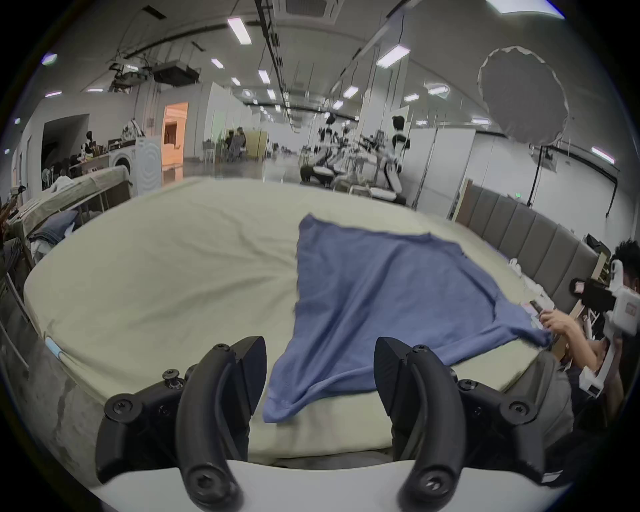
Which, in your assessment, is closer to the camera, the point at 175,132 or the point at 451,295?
the point at 451,295

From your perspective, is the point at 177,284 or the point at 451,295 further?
the point at 451,295

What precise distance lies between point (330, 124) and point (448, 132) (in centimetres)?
232.0

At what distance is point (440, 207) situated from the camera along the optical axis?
2.69 metres

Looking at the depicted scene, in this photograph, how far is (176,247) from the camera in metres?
0.31

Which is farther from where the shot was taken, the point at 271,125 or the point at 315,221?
the point at 271,125

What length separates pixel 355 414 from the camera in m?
0.14

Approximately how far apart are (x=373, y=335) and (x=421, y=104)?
10.67 metres

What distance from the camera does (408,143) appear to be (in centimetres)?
223.0

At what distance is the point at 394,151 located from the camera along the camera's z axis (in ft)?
7.37

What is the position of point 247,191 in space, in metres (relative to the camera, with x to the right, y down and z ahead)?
(-0.318, -0.286, 0.757)

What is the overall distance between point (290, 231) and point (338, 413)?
0.40m

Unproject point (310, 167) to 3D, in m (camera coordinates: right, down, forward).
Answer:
(-0.197, -1.858, 3.652)

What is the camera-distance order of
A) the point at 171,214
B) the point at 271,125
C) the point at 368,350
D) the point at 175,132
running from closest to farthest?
the point at 368,350 → the point at 171,214 → the point at 175,132 → the point at 271,125

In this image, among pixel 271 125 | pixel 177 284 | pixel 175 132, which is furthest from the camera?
pixel 271 125

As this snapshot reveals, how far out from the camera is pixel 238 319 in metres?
0.22

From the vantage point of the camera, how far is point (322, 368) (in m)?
0.17

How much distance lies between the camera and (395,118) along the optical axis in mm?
2131

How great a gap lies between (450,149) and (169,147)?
845.2 cm

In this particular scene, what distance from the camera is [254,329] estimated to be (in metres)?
0.21

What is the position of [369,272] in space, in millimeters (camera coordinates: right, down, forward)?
(93, 30, 351)

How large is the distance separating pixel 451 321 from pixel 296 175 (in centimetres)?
516.3

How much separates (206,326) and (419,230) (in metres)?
0.81
